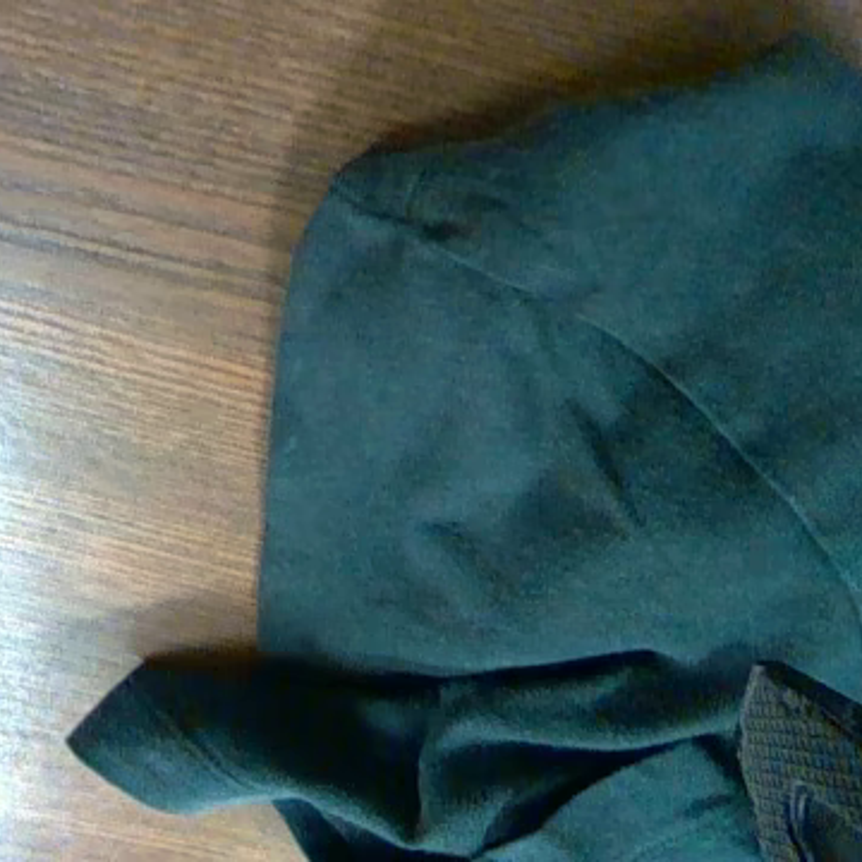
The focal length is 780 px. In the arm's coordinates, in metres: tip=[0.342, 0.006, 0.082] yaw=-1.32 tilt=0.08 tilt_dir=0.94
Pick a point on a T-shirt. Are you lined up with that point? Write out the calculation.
T-shirt: at (705, 422)
Where the gripper would land: (385, 427)
Offset right in the picture ≈ 0.071 m
Offset up in the picture ≈ 0.003 m
Picture right, in the arm's axes = (cos(yaw), sin(yaw)) = (cos(-1.32), sin(-1.32)) = (0.248, -0.969)
Picture up, in the arm's axes = (-sin(yaw), cos(yaw)) = (0.969, 0.248)
Move = offset right * picture right + offset up * picture up = 0.071 * (0.248, -0.969) + 0.003 * (0.969, 0.248) = (0.021, -0.068) m
Goal = tip + move = (0.342, 0.006) + (0.021, -0.068) = (0.363, -0.062) m
Length of the move = sqrt(0.021^2 + (-0.068)^2) = 0.071 m
Lined up (within 0.02 m)? 0.071 >= 0.02, so no
